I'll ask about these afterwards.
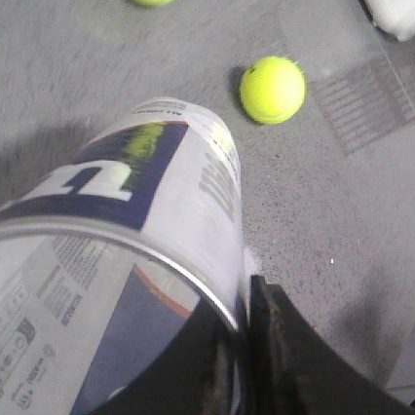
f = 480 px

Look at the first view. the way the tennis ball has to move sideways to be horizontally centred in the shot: left.
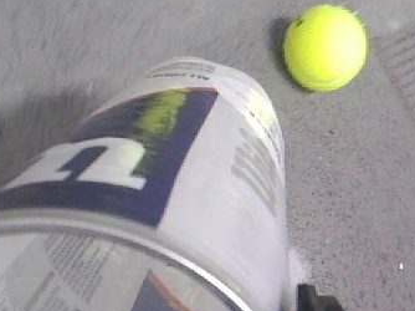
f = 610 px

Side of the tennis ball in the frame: right.
